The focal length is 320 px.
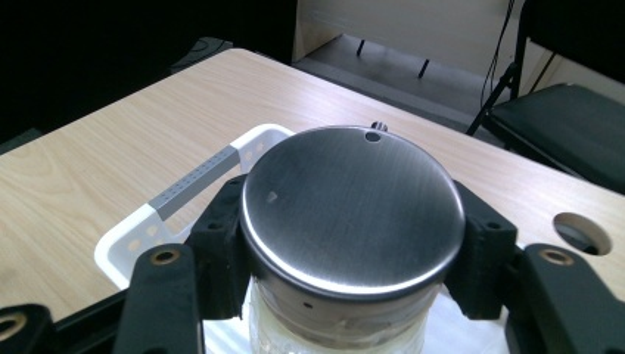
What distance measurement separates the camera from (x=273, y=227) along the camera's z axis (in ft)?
0.224

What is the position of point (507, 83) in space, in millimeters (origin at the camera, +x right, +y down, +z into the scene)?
(555, -266, 896)

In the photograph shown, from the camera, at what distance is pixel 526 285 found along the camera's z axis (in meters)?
0.063

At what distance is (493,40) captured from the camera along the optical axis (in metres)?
1.233

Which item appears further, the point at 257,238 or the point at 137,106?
the point at 137,106

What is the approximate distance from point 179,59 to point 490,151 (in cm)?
103.1

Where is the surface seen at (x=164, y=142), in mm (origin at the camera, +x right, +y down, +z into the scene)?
(-175, -42, 381)

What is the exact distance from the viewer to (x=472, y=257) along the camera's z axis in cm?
7.2

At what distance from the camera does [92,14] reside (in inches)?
31.37

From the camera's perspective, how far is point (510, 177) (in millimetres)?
363

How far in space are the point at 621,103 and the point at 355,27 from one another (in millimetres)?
1047

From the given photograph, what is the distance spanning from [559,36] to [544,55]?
0.600m

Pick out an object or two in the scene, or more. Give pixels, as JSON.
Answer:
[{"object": "brushed metal lid", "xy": [353, 205]}]

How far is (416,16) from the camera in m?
1.344

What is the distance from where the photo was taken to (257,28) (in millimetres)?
1266

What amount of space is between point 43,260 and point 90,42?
779 millimetres

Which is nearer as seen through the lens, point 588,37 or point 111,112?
point 111,112

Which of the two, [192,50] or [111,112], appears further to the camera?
[192,50]
